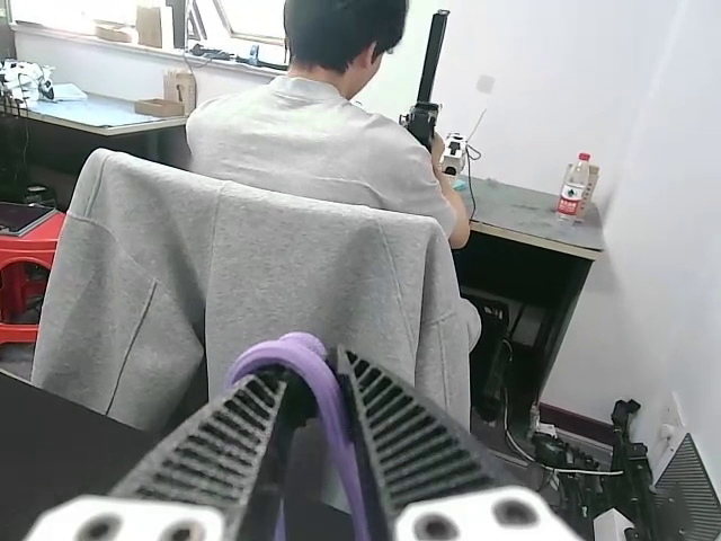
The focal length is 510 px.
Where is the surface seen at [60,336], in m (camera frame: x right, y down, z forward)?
(-0.328, 0.079, 0.575)

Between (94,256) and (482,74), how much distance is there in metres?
1.384

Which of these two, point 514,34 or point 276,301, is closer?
point 276,301

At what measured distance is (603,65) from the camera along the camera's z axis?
1492 millimetres

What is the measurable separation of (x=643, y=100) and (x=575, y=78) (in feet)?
0.666

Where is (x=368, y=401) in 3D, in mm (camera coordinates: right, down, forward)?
(4, 30, 115)

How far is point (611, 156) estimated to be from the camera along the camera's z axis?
1563mm

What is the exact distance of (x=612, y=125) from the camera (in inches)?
60.40

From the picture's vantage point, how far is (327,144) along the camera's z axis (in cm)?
65.0

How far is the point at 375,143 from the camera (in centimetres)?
64.8

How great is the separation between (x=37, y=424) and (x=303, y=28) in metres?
0.568

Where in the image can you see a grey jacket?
(272, 283)

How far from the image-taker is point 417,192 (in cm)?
66.9

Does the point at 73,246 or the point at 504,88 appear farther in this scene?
the point at 504,88

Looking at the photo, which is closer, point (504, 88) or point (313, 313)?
point (313, 313)

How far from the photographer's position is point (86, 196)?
1.811ft

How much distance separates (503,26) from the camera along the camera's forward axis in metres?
1.543

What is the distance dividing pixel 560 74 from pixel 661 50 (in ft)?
0.876
